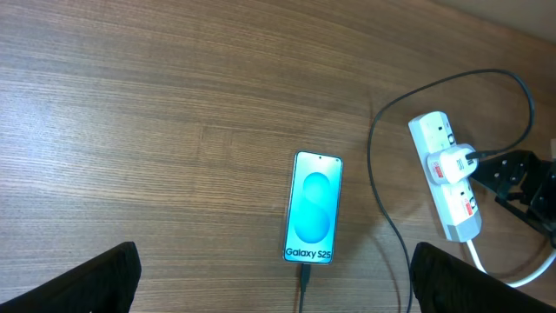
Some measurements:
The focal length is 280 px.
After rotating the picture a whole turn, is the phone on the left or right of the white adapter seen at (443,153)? left
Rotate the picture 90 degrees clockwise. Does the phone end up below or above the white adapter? above
